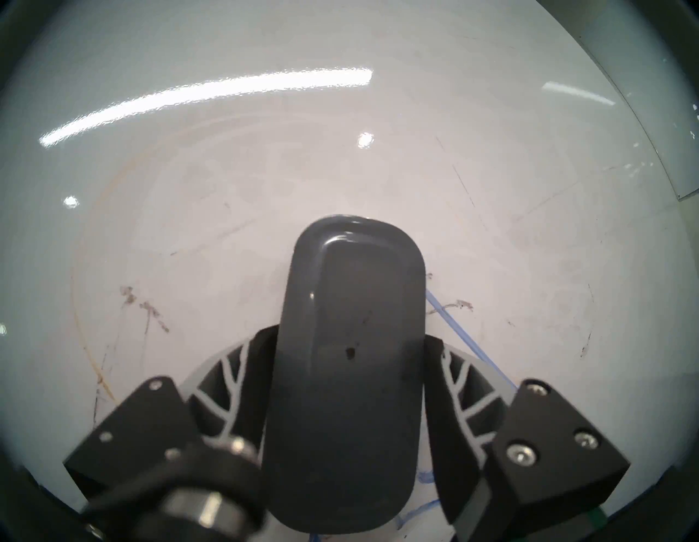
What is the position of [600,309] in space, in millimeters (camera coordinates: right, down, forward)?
(187, 30, 167)

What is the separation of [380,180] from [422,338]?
3.55 inches

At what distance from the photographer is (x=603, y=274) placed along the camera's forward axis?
17.7cm

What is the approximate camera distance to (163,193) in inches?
4.66

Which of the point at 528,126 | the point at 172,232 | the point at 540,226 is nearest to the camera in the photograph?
the point at 172,232

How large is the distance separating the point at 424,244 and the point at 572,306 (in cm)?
11.8

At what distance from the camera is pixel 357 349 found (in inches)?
3.81

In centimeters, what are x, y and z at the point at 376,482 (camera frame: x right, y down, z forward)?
(1.1, 7.8, 8.9)

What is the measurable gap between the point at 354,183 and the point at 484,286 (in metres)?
0.09

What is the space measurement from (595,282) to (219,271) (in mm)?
250

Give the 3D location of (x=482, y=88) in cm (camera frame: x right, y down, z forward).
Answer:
(11.1, -14.9, 19.6)

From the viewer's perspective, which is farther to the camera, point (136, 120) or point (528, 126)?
point (528, 126)

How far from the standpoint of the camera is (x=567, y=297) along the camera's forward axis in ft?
0.53

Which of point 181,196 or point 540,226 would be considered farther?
point 540,226

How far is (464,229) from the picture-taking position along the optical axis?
15.3 centimetres

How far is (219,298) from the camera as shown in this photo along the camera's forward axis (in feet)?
0.37

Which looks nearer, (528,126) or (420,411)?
(420,411)

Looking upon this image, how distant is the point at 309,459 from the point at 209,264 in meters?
0.09

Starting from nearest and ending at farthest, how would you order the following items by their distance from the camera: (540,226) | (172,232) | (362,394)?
(362,394), (172,232), (540,226)

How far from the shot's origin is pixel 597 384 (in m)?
0.15

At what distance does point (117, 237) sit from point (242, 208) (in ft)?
0.20

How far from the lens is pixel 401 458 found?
92 millimetres

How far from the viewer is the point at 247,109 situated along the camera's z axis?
14.0 centimetres
